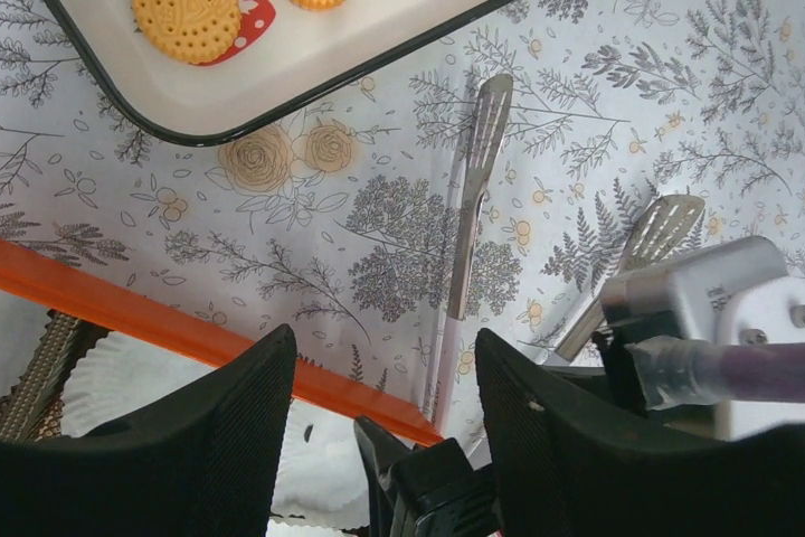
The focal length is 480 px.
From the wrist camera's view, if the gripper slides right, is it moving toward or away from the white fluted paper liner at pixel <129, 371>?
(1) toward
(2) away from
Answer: 2
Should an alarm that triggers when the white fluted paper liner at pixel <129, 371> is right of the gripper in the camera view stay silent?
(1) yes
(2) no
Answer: 1
